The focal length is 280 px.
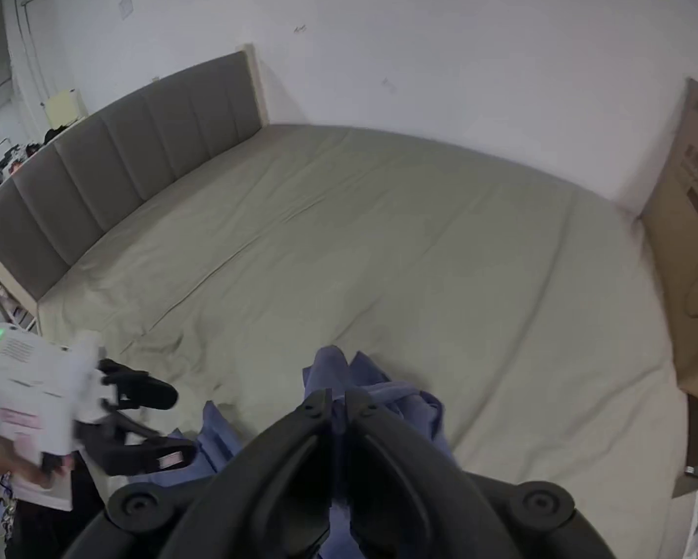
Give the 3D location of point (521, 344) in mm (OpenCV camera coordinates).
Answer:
(257, 96, 357)

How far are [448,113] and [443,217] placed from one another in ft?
1.496

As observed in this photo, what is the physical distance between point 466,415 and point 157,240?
74.1 centimetres

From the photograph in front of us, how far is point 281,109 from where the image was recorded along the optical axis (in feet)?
3.410

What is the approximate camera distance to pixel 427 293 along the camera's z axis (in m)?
0.430

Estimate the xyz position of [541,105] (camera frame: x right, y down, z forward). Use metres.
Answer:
(0.558, -0.491, 0.573)

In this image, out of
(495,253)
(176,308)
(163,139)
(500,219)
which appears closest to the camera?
(176,308)

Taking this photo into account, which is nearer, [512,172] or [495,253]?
[495,253]

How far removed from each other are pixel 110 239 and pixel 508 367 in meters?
1.019

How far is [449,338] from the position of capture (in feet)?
1.240

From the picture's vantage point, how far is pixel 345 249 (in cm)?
50.9

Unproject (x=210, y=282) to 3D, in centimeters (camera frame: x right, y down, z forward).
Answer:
(-25.8, 0.7, 47.8)

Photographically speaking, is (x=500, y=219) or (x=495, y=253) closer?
(x=495, y=253)

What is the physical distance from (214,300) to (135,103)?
0.730 metres

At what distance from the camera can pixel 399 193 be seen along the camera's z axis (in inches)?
24.35

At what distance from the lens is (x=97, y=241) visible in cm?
63.8

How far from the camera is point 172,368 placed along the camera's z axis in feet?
1.198

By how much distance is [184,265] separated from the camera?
1.694ft

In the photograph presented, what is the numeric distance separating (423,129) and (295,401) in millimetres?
888

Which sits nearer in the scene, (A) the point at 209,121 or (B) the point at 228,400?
(B) the point at 228,400

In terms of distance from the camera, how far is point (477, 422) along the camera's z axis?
29.7cm

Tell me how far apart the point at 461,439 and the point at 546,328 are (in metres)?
0.226

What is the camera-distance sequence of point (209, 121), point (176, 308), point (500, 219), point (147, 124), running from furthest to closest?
point (209, 121) > point (147, 124) > point (500, 219) > point (176, 308)
